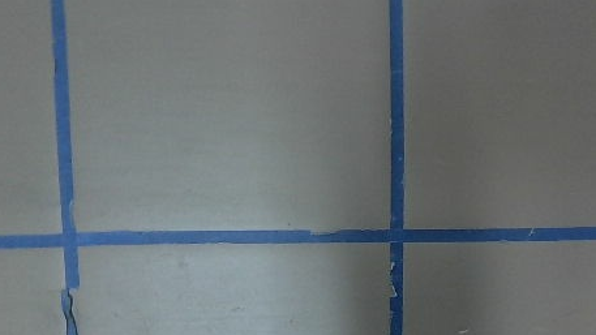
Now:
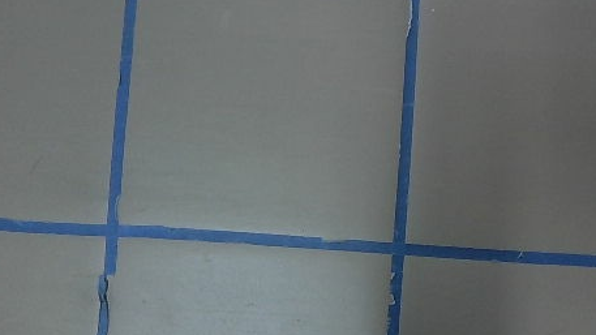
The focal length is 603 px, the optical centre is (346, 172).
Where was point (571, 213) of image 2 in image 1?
[584, 181]
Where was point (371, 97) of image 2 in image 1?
[353, 65]
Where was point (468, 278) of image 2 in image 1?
[474, 261]
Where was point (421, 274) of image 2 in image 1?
[424, 261]
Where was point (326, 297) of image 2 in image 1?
[319, 295]
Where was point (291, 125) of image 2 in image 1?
[264, 105]
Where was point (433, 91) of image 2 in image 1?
[424, 54]
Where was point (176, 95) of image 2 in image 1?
[126, 79]
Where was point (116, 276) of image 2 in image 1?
[81, 290]
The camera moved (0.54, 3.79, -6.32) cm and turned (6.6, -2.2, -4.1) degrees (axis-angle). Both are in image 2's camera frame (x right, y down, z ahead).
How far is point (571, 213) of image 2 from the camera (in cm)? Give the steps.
Match in image 1: (584, 181)
Lens distortion: small
With the camera's turn undone = (584, 181) rotated by (-6.6, 2.2, 4.1) degrees = (610, 270)
Disparity in y = 270 - 213 = 57 px
Pixels from centre = 270 - 172 = 98 px
Depth = (focal length · move down - pixels from centre · move ahead) / disparity = (603 · 3.79 - 98 · (-6.32)) / 57 = (2285.37 - (-619.36)) / 57 = 2904.73 / 57 = 51.0 cm
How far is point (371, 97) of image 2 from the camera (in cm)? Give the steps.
Match in image 1: (353, 65)
Lens distortion: small
With the camera's turn undone = (353, 65) rotated by (-6.6, 2.2, 4.1) degrees = (381, 137)
Disparity in y = 137 - 97 = 40 px
Pixels from centre = 137 - 172 = -35 px
Depth = (focal length · move down - pixels from centre · move ahead) / disparity = (603 · 3.79 - (-35) · (-6.32)) / 40 = (2285.37 - 221.2) / 40 = 2064.17 / 40 = 51.6 cm
